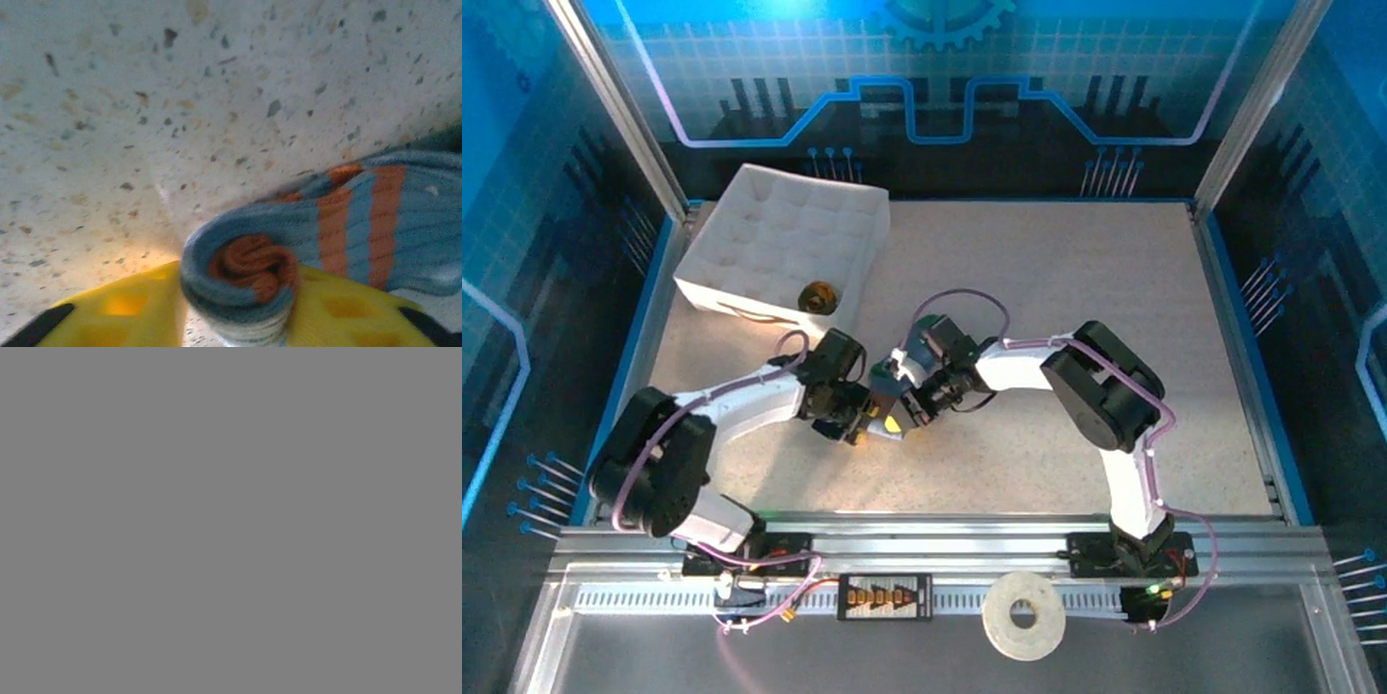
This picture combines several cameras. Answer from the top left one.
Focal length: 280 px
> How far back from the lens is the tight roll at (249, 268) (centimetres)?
Roughly 7.8 cm.
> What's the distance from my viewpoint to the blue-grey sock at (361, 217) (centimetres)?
The camera is 9.2 cm from the blue-grey sock at (361, 217).
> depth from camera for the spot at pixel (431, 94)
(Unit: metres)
Around 0.077 m.
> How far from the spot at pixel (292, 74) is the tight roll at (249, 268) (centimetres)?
5.2 cm or so.
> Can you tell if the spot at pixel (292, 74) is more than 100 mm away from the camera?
no
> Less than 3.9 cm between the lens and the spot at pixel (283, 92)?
no
